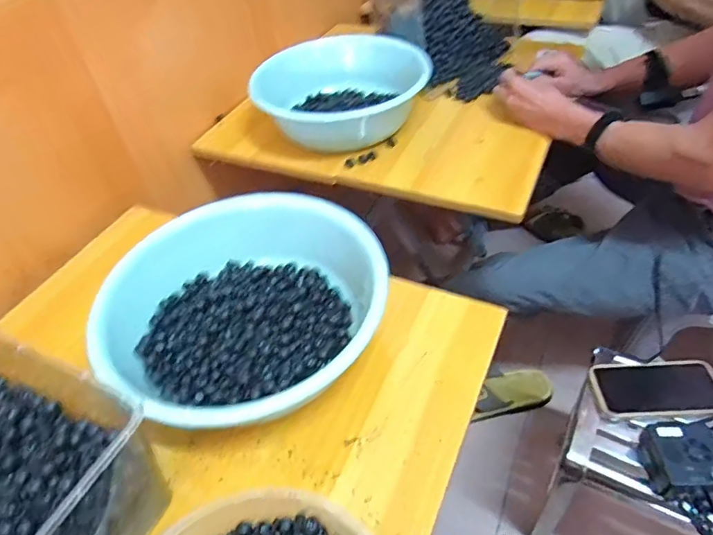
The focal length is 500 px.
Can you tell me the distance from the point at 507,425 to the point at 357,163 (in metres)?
0.61

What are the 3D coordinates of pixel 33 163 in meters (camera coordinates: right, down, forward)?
(-0.452, -0.145, 0.698)

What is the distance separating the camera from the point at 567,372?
40.85 inches

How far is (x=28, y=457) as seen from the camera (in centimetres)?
44.5

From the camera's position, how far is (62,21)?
0.68 meters

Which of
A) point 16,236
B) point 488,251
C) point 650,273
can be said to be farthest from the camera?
point 488,251

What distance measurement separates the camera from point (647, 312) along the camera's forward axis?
2.571 feet

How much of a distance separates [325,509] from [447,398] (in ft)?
0.59

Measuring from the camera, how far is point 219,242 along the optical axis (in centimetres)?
64.5

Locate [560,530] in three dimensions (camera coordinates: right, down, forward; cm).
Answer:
(35.7, 45.9, 87.1)

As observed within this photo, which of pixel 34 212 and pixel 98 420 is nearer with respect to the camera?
pixel 98 420

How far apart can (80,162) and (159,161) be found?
0.14m

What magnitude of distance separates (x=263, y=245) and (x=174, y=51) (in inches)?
17.53

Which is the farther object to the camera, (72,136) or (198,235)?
(72,136)

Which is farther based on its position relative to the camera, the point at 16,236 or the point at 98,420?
the point at 16,236

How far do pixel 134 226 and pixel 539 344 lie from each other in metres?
0.81

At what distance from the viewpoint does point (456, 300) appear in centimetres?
60.6

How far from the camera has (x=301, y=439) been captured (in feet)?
1.63

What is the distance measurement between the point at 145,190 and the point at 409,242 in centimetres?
54.5

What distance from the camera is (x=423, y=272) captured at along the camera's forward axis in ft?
3.70

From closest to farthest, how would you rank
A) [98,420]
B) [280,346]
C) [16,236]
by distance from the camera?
1. [98,420]
2. [280,346]
3. [16,236]

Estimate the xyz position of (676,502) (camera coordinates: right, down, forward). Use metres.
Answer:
(0.387, 0.285, 0.603)

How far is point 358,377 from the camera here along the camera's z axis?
1.791 feet
